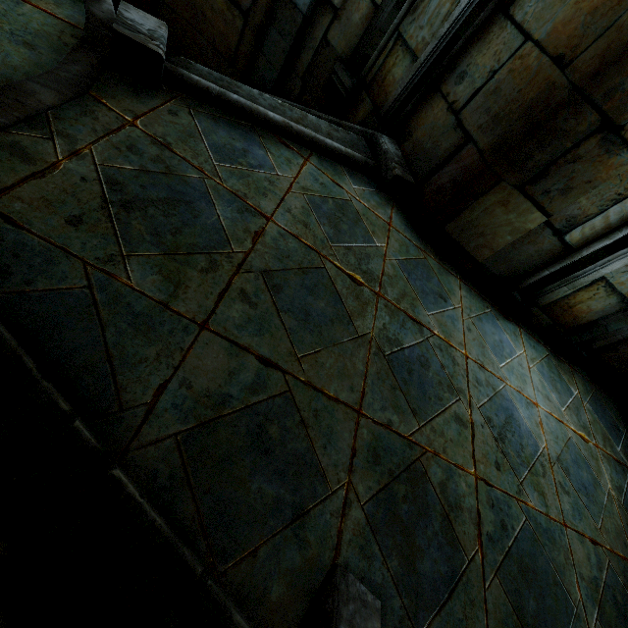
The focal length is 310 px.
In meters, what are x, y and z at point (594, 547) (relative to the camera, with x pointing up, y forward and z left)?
(-1.71, 2.30, -2.05)

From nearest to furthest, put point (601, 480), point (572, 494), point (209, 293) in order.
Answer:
point (209, 293)
point (572, 494)
point (601, 480)

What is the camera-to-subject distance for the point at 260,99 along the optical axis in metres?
2.61

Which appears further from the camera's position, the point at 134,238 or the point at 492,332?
the point at 492,332

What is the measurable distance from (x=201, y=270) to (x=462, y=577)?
205 centimetres

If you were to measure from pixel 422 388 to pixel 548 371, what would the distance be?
2.10 meters

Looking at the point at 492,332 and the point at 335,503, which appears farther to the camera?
the point at 492,332

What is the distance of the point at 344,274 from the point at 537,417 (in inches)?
84.6

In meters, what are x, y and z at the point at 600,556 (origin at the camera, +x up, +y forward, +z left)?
(-1.77, 2.28, -2.08)

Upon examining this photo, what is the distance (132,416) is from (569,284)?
3663 mm

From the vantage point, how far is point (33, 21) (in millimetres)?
1773

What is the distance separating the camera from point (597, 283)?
296 cm

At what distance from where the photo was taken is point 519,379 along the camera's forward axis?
9.45 feet

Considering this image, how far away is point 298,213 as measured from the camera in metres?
2.26

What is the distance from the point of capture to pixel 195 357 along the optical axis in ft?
4.54

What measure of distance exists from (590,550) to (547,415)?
98cm

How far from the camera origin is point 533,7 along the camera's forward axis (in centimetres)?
234

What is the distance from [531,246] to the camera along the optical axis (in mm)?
2854

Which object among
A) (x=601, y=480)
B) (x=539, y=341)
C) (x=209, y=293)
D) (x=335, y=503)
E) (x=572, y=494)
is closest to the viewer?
(x=335, y=503)

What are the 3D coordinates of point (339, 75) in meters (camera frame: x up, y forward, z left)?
(2.89, 3.80, -0.30)

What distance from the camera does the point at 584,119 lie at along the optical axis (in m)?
2.17

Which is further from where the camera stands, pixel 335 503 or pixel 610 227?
pixel 610 227

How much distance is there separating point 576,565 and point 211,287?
2951mm
